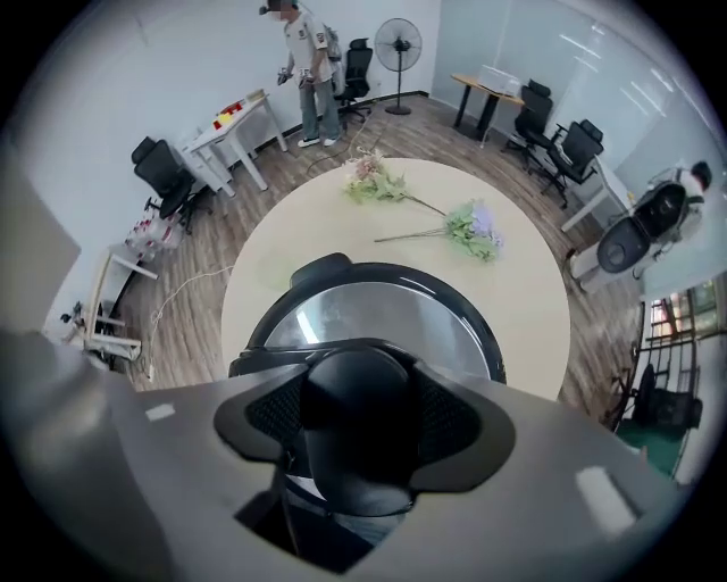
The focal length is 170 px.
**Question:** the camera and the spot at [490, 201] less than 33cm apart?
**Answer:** No

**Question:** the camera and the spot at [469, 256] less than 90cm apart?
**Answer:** Yes

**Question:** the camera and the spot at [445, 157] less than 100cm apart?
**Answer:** No

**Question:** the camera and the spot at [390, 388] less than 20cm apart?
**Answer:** Yes

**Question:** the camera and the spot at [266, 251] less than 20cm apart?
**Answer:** No

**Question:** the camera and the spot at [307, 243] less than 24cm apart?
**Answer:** No

